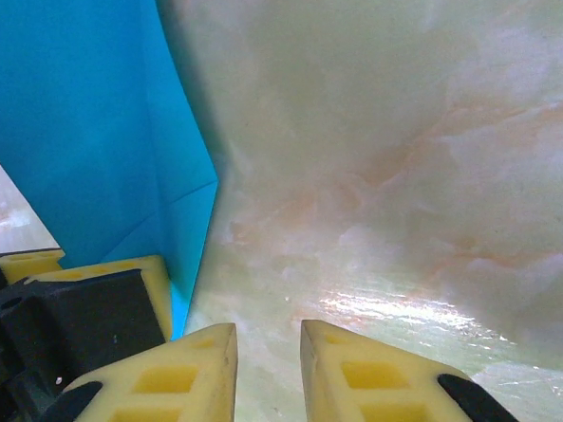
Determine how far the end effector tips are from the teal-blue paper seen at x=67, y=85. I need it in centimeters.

12.3

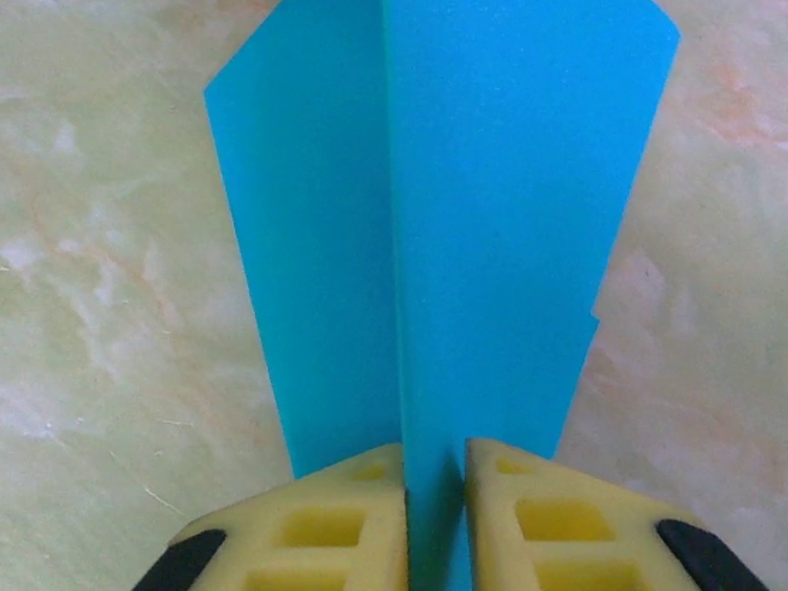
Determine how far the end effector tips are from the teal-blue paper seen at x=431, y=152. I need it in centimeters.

6.9

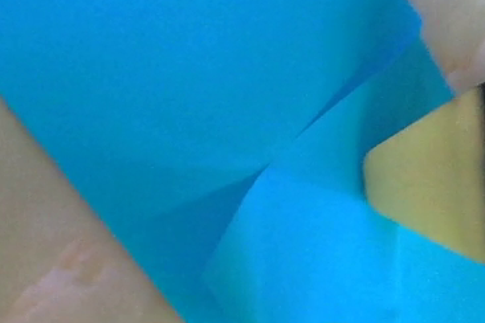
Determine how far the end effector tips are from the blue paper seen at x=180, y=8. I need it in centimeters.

7.0

